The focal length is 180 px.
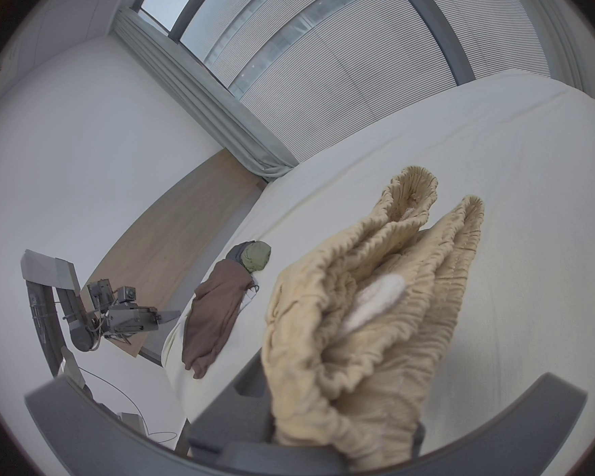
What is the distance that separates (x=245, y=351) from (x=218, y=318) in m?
0.154

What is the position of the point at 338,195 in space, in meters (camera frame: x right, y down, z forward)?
(0.125, -0.128, 0.521)

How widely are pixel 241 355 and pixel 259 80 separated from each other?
150.0 centimetres

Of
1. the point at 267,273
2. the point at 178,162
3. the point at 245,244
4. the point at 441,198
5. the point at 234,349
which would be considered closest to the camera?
the point at 441,198

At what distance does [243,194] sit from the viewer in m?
1.269

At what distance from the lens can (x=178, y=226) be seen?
893mm

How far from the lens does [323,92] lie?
0.938 meters

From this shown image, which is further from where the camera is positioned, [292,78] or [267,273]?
[292,78]

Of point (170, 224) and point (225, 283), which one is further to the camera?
point (170, 224)

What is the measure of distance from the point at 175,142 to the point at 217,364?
4.506 feet

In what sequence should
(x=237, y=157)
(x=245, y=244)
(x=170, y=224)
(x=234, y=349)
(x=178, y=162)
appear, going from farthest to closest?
(x=237, y=157)
(x=178, y=162)
(x=170, y=224)
(x=245, y=244)
(x=234, y=349)

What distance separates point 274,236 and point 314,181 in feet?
1.036

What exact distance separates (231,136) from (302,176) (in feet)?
2.265

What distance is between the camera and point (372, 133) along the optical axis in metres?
0.733

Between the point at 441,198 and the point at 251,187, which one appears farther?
the point at 251,187

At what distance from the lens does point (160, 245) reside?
80.3cm

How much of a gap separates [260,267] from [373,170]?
45.4 cm

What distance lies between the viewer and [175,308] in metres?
0.770

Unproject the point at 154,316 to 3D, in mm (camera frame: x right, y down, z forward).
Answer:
(-303, 164, 292)

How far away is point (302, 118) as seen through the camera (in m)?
1.099

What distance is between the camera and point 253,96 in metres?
1.057

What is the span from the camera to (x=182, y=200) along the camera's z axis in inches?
37.09

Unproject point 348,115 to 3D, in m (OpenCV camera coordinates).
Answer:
(0.337, -0.816, 1.001)
